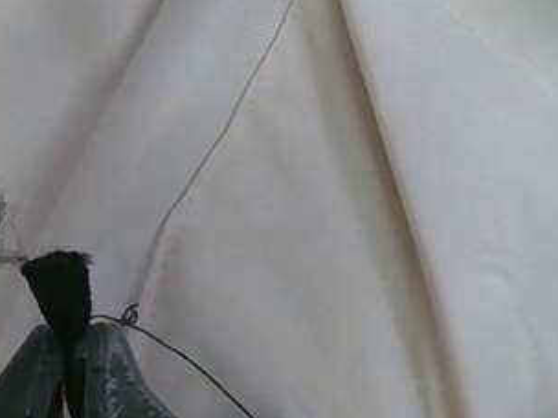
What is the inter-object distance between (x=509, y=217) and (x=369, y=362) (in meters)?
0.07

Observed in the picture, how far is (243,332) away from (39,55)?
0.09 meters

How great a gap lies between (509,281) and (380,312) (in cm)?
4.6

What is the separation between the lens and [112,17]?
206mm

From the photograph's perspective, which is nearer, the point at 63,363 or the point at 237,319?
the point at 63,363

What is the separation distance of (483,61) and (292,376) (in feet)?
0.37

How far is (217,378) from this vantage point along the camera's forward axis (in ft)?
0.71

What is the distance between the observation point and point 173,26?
0.678 feet

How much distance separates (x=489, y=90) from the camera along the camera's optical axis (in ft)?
0.85

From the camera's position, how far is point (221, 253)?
21.9cm

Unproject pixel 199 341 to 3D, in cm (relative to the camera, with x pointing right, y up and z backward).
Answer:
(-2.2, -3.6, -21.4)

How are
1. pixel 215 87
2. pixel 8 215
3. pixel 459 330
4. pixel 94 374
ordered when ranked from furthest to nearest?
pixel 459 330 → pixel 215 87 → pixel 8 215 → pixel 94 374

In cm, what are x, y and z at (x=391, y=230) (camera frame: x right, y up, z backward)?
(3.1, -0.6, -24.1)

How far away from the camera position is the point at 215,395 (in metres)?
0.21

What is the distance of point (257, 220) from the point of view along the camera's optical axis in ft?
0.73

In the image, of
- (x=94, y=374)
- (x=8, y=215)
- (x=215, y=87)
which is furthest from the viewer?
(x=215, y=87)

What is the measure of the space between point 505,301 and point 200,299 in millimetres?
98

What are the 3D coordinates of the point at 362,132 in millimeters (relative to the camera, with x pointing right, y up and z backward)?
(23, 22, -236)

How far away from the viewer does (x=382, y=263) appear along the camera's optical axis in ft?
0.79

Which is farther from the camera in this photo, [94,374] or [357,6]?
[357,6]

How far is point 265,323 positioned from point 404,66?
8.4 centimetres

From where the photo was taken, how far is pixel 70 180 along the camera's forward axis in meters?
0.20

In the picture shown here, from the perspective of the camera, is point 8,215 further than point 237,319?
No
